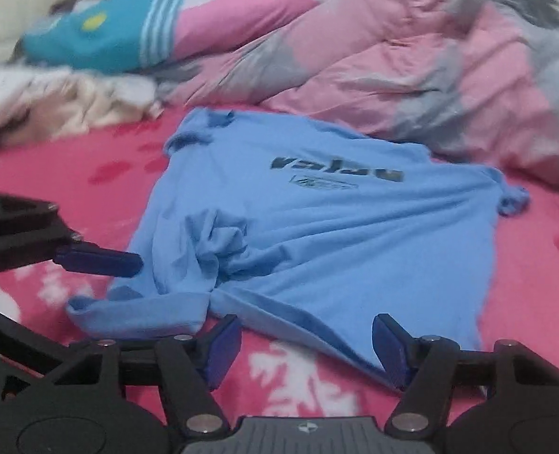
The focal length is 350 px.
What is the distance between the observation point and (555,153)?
17.35 inches

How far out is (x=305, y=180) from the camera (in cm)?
42.4

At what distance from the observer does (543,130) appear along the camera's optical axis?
1.474ft

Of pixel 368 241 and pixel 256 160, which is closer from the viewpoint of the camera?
pixel 368 241

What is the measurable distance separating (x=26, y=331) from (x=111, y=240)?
0.185 m

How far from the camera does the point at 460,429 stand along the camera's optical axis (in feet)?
0.166

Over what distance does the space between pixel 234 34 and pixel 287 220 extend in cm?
57.8

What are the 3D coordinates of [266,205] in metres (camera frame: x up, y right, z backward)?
(0.022, -0.014, -0.365)

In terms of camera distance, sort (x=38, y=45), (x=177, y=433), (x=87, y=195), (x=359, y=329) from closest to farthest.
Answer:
1. (x=177, y=433)
2. (x=359, y=329)
3. (x=87, y=195)
4. (x=38, y=45)

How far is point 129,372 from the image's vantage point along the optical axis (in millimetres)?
84

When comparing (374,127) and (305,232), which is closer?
(305,232)

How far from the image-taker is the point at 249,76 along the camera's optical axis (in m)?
0.671

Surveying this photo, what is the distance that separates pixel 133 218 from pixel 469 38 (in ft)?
2.218

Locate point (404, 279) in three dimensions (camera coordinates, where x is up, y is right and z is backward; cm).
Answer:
(-4.2, 9.9, -26.8)

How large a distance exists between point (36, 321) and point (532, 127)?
0.691 m

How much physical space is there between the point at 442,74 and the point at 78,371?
2.136ft

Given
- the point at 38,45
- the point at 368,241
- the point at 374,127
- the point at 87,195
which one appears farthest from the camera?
the point at 38,45

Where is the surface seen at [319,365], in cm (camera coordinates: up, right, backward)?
(-8.4, 2.3, -20.1)

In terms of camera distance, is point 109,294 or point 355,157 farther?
point 355,157

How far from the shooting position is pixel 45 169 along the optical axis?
44.4 centimetres

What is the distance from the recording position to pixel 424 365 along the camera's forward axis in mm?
77

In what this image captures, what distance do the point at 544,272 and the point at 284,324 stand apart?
0.938 feet

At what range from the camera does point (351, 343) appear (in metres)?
0.198
